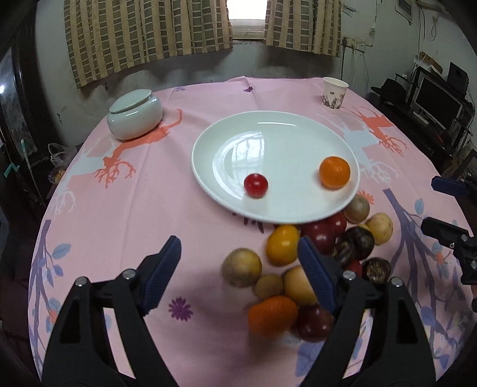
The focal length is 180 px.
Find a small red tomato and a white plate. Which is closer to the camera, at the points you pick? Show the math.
Small red tomato: at (255, 184), depth ≈ 22.1 cm
White plate: at (283, 147), depth ≈ 30.5 cm
Compare the depths: 22.1 < 30.5
Closer: small red tomato
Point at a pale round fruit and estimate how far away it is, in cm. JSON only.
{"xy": [242, 265], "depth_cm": 16.2}
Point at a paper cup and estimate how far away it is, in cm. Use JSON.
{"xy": [335, 87], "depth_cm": 36.1}
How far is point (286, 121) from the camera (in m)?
0.338
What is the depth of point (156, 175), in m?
0.270
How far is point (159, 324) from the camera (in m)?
0.138
